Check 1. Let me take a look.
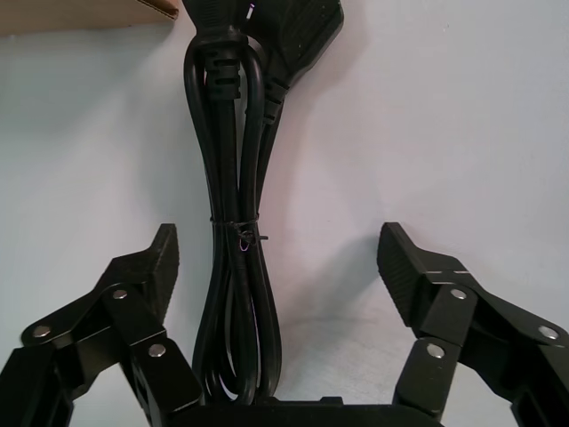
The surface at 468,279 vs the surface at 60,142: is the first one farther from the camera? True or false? false
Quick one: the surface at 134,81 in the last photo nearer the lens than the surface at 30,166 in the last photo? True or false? true
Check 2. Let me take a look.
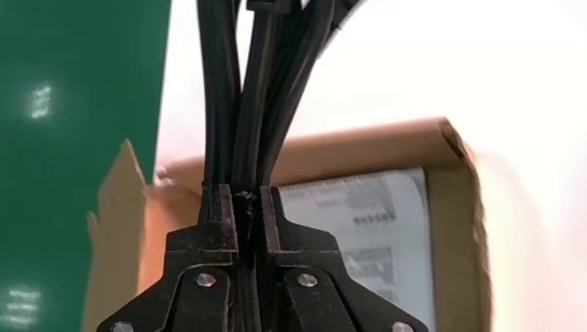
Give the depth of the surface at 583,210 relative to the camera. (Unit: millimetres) approximately 287 mm
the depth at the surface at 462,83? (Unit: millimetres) approximately 329 mm
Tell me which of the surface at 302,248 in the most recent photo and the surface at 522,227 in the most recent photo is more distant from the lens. the surface at 522,227 in the most recent photo
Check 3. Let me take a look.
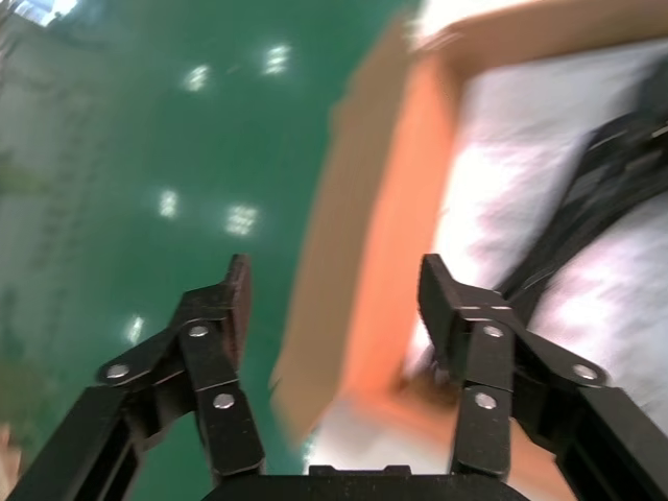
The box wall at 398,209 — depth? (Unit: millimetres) approximately 279 mm
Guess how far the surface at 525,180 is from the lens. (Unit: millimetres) approximately 273 mm
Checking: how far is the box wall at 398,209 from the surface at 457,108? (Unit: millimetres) approximately 86 mm
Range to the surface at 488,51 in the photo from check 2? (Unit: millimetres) approximately 327 mm
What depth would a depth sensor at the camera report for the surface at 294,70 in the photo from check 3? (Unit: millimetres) approximately 456 mm
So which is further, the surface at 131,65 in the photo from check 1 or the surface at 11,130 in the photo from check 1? the surface at 11,130 in the photo from check 1
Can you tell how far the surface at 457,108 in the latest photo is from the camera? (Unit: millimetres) approximately 306 mm
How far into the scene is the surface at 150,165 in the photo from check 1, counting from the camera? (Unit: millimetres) approximately 199 mm
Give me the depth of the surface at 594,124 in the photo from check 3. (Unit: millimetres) approximately 255 mm
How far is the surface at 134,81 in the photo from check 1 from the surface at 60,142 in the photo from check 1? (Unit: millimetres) approximately 65 mm
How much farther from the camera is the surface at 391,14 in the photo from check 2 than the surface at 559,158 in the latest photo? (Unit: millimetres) 97 mm
